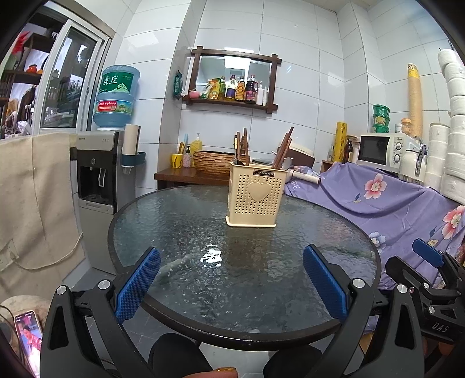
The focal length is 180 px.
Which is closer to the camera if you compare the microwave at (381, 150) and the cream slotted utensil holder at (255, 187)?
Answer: Closer: the cream slotted utensil holder
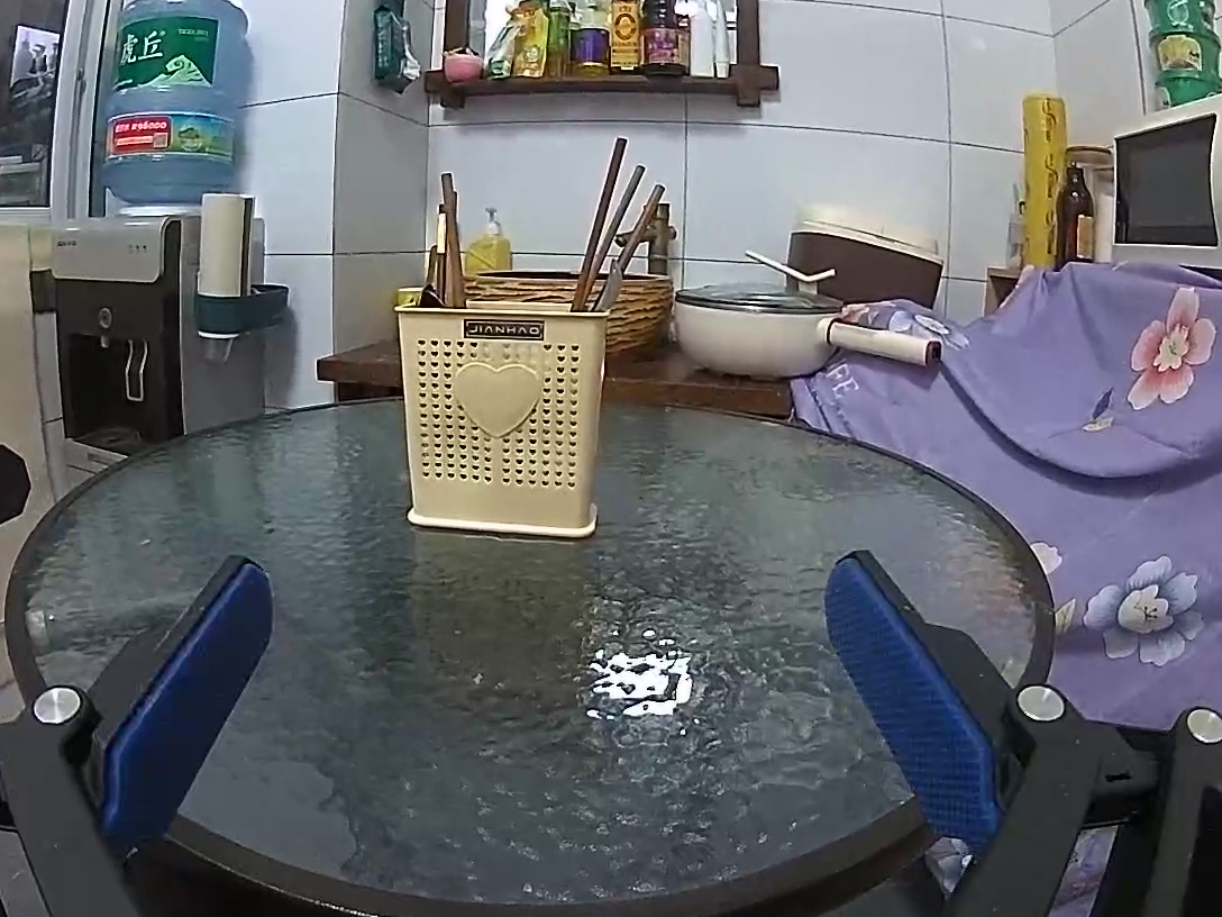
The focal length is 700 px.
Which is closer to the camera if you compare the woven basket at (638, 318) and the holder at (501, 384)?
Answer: Closer: the holder
